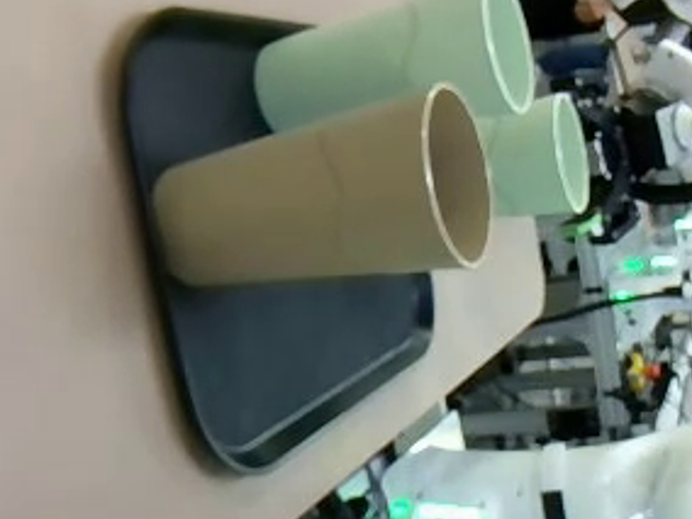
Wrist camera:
Query: quick check: the tan cup at (378, 188) or the tray closer to cam? Format: JSON
Result: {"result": "tan cup"}
Query: Taking depth into account, what's the distance between the tray at (269, 359) and the tan cup at (378, 188)? (Unit: centimeters) Format: JSON
Result: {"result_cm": 18.5}
Query: What's the end-to-end length of the tan cup at (378, 188)? (Unit: centimeters) Format: JSON
Result: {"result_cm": 16.5}
Query: For the tan cup at (378, 188), is its width over 10 cm? Format: JSON
Result: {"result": false}
